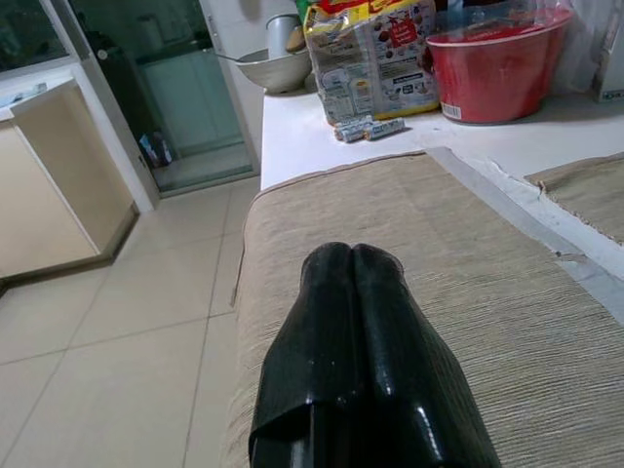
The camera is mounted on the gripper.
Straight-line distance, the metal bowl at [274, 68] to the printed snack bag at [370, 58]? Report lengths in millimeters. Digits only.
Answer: 267
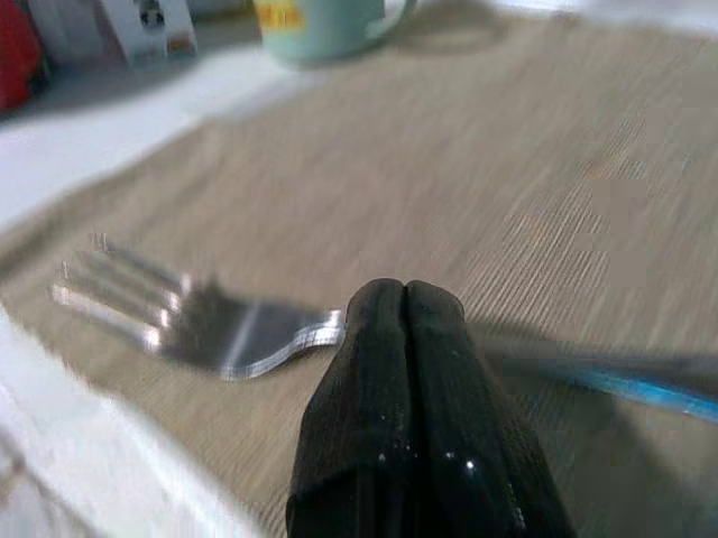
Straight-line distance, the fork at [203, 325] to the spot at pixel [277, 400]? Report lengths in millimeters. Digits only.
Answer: 36
